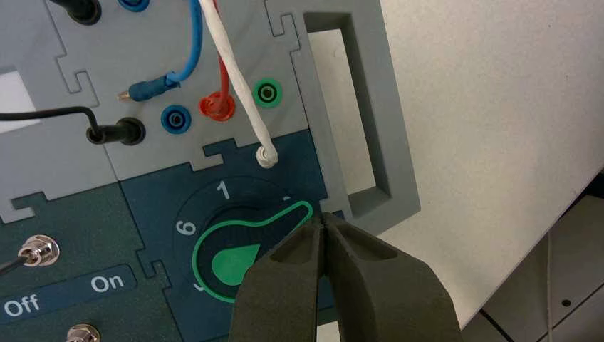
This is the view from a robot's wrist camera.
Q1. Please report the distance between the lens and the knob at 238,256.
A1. 142 millimetres

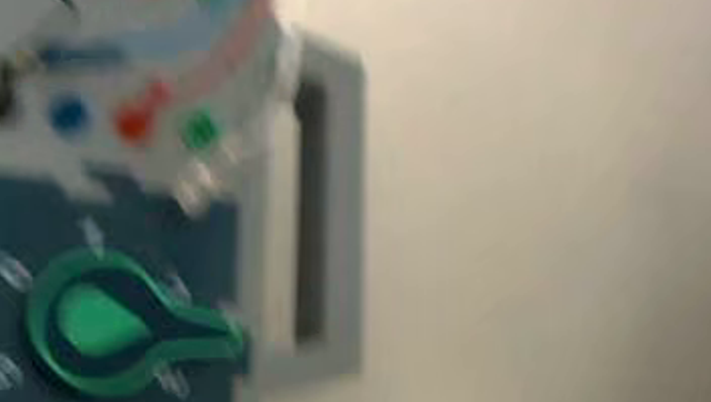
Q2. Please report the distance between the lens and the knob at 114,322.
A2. 250 millimetres

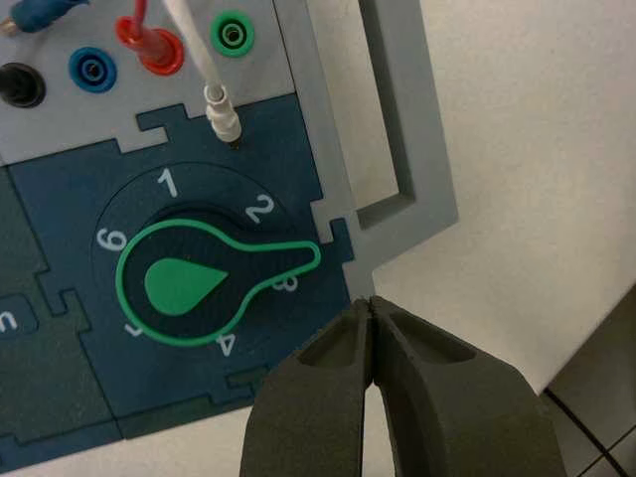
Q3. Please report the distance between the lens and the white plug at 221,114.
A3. 121 millimetres

